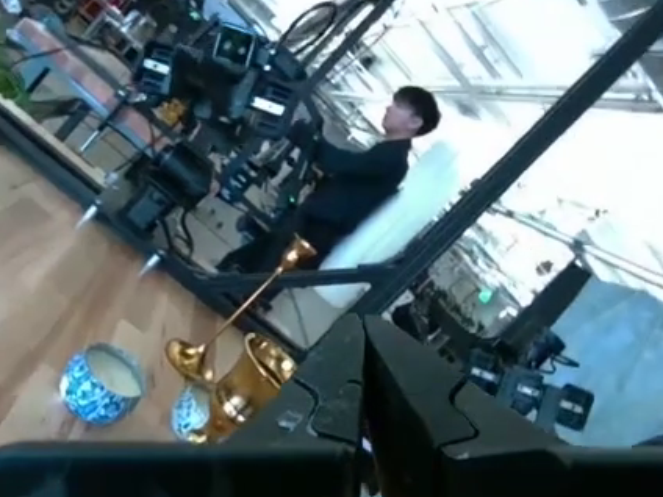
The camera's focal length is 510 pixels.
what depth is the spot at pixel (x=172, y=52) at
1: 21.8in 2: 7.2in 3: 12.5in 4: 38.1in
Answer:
1
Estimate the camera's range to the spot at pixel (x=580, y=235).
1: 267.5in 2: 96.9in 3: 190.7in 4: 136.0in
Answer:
4
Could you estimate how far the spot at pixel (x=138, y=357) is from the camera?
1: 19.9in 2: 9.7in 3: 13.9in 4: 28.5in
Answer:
1
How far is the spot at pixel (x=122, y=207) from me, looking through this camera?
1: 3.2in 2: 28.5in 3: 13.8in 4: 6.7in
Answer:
2
